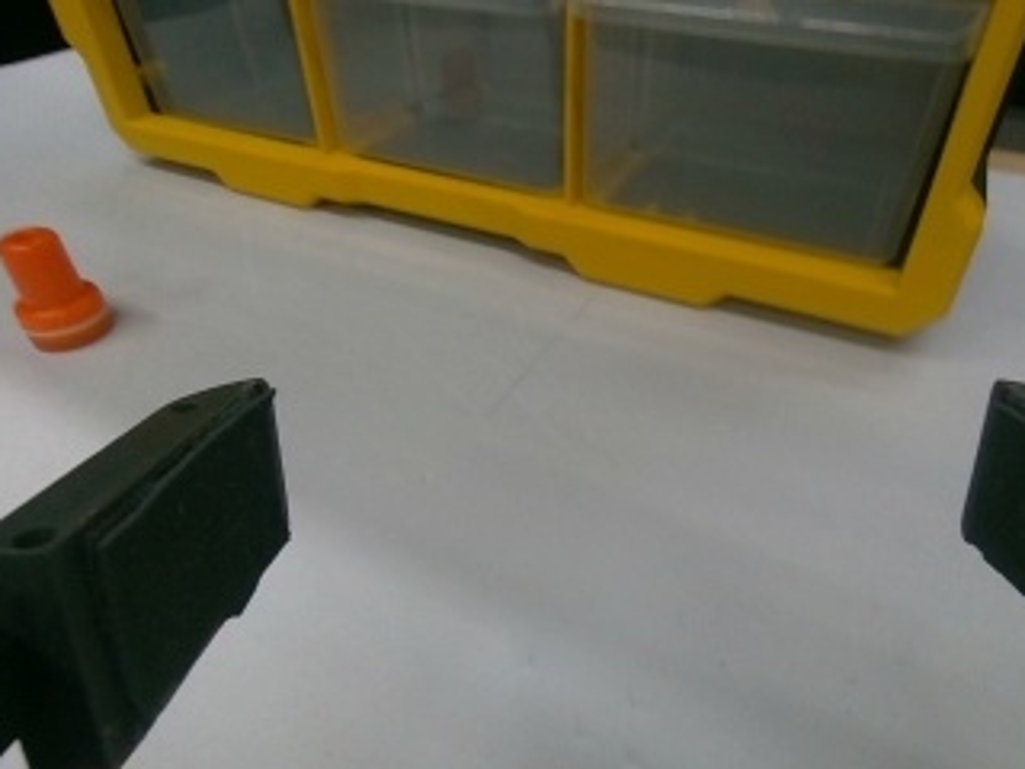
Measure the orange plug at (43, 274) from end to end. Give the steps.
Actual span ≈ 3.9 cm
Opposite edges: (22, 231), (78, 343)
Span in the image = sqrt((78 - 22)^2 + (343 - 231)^2) = 125 px
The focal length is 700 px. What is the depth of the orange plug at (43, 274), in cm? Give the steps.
Depth = focal length * actual span / span in the image = 700 * 3.9 / 125 = 21.8 cm
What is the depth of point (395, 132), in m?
0.286
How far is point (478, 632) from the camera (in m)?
0.155
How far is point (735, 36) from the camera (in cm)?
20.1
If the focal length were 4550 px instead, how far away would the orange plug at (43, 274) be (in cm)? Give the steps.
Depth = focal length * actual span / span in the image = 4550 * 3.9 / 125 = 142.0 cm
